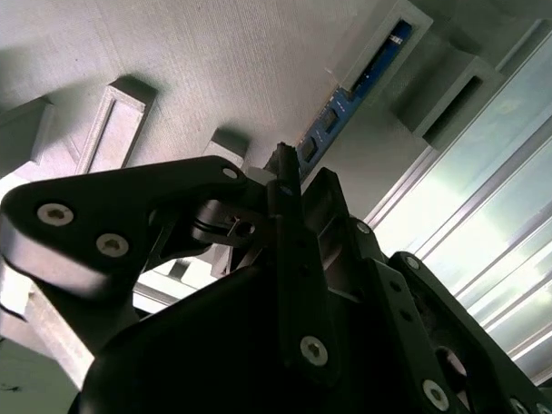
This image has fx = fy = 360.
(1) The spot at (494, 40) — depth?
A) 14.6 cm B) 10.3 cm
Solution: A
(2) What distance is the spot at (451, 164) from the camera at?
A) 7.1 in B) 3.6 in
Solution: A
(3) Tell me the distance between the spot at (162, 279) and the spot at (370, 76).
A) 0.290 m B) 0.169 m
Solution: B
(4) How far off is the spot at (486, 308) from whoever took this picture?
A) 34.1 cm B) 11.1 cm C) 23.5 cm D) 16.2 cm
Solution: C
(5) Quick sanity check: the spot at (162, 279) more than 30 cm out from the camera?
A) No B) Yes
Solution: A
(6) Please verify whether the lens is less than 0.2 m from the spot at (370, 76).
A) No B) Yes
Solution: B
